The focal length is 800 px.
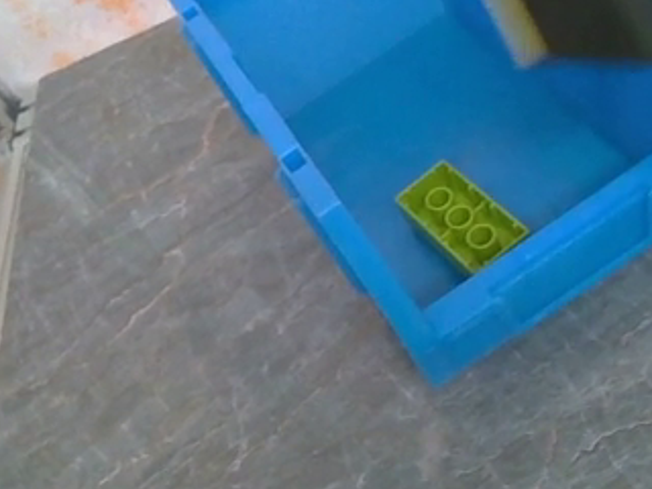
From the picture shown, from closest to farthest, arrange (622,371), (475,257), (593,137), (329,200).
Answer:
(329,200)
(622,371)
(475,257)
(593,137)

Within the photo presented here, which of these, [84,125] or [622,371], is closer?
[622,371]

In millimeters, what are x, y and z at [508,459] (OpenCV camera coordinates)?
(74, 87, 328)

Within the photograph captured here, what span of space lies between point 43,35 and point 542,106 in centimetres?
42.0

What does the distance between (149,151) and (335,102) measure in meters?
0.136

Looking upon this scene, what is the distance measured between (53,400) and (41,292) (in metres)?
0.083

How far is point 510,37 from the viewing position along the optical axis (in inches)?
7.33

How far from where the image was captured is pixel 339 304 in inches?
15.91

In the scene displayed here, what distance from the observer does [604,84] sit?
36.6cm

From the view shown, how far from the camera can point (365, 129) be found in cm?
46.1

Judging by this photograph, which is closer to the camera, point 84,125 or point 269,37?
point 269,37

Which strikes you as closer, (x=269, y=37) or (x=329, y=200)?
(x=329, y=200)

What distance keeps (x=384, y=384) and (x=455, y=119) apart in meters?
0.157

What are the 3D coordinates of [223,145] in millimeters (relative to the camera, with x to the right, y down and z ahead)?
(-65, -63, 508)

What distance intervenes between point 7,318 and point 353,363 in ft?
0.784

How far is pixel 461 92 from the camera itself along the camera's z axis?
44.9 cm

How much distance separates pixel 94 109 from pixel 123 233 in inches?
5.45

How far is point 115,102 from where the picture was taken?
1.915 ft

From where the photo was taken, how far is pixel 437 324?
1.018ft

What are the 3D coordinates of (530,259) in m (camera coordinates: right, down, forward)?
(0.079, 0.006, 0.310)

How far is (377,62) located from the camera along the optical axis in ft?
1.603

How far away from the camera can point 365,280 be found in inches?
11.73

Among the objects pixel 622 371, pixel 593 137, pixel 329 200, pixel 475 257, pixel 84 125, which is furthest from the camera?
pixel 84 125
